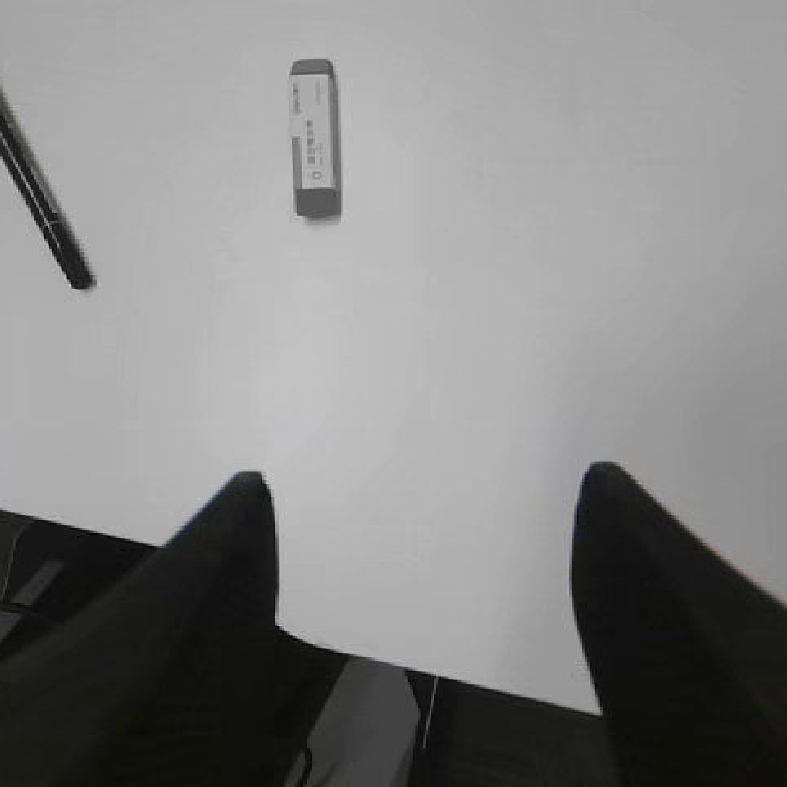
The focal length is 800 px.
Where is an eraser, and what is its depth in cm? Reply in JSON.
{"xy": [312, 81], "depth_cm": 30.6}
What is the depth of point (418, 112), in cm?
31.3
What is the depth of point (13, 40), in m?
0.325
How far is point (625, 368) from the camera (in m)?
0.308
